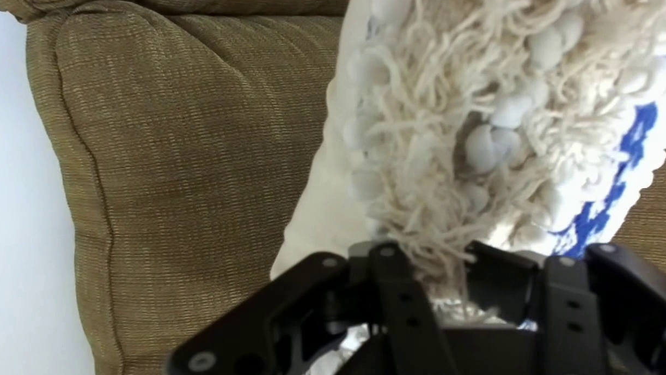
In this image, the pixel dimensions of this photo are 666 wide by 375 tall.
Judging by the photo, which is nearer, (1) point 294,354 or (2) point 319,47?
(1) point 294,354

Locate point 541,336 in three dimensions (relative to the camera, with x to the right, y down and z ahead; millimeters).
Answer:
(43, 31, 83)

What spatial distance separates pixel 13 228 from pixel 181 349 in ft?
1.73

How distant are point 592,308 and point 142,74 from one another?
40.7 cm

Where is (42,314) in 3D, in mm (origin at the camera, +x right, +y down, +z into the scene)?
(-373, 163, 509)

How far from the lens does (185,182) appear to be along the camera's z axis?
0.42 metres

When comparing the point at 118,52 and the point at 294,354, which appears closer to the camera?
the point at 294,354

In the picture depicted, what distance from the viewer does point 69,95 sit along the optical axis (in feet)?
1.27

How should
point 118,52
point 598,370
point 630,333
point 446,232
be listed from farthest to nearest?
point 118,52
point 446,232
point 630,333
point 598,370

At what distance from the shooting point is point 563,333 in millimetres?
83

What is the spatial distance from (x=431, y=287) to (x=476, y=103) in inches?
2.49

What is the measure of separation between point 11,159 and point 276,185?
1.025ft

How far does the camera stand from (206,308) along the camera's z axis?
0.43 metres

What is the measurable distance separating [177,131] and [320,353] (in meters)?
0.35

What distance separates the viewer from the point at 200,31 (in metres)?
0.43

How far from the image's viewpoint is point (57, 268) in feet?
1.68

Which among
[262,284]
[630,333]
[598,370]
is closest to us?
[598,370]

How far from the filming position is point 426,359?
75mm

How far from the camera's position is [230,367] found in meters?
0.08

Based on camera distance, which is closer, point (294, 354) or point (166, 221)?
point (294, 354)

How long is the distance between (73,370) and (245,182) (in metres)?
0.37

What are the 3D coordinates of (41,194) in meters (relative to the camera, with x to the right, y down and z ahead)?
(-0.353, 0.008, 0.482)

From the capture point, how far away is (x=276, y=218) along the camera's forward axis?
44.4 centimetres
